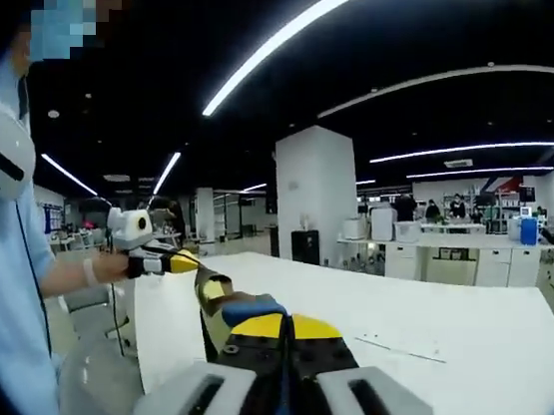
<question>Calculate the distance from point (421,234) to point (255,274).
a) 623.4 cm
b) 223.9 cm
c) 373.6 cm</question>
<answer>b</answer>
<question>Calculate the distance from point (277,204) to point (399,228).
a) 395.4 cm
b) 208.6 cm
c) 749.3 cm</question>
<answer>b</answer>
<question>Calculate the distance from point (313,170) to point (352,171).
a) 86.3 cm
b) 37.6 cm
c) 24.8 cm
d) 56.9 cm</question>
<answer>a</answer>
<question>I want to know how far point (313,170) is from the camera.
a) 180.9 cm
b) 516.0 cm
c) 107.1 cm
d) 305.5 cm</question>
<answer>d</answer>
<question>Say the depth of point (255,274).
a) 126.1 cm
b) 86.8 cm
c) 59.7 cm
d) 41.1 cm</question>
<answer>a</answer>
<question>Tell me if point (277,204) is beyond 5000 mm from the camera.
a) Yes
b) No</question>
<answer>b</answer>
